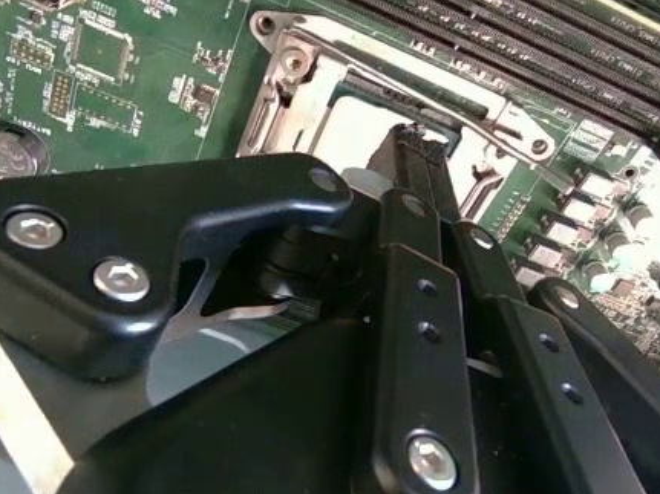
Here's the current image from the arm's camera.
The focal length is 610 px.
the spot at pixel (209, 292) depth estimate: 0.103 metres
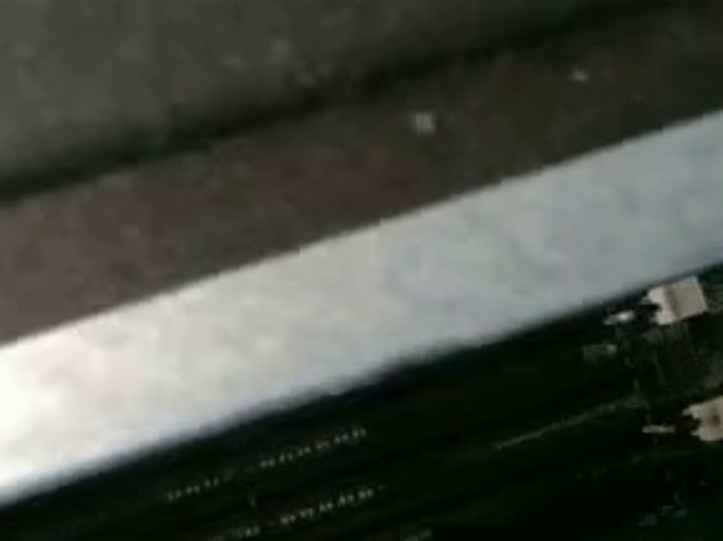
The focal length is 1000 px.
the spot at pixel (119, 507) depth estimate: 0.180 metres
